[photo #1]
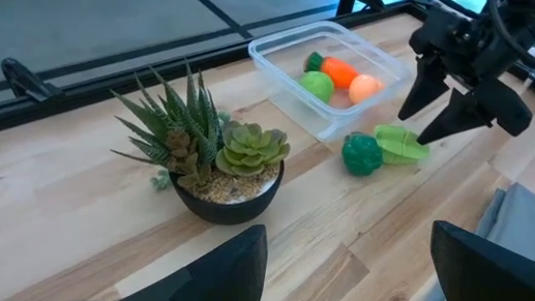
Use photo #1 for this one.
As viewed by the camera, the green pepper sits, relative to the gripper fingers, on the right.
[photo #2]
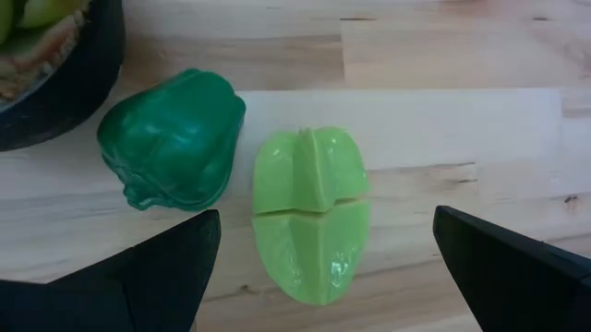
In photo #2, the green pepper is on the left.
